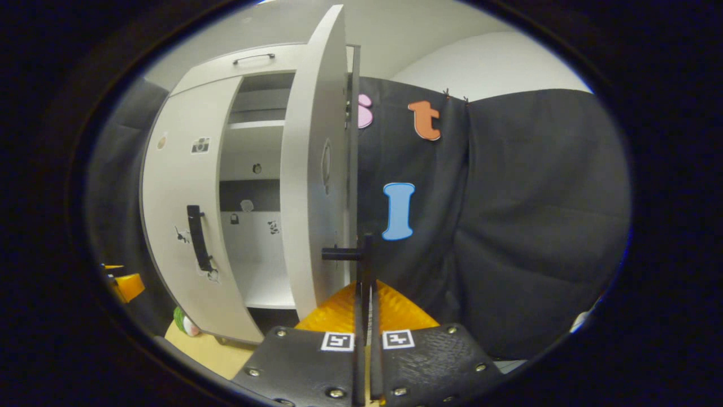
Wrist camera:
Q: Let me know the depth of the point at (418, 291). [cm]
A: 101.7 cm
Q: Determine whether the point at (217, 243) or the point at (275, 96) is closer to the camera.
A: the point at (217, 243)
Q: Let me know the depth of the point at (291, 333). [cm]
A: 6.3 cm
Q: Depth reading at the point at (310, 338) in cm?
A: 6.1 cm
